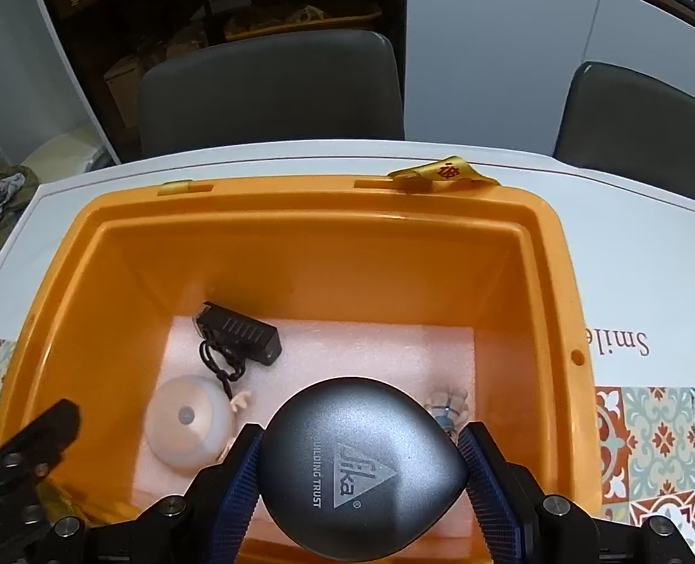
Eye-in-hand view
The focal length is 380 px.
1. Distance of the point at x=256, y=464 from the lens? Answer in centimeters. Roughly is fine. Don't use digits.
Ten centimetres.
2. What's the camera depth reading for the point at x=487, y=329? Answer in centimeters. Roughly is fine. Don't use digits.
Twenty-four centimetres.
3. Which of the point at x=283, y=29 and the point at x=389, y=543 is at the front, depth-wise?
The point at x=389, y=543.
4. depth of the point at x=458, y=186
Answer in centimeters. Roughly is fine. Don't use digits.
Nineteen centimetres.
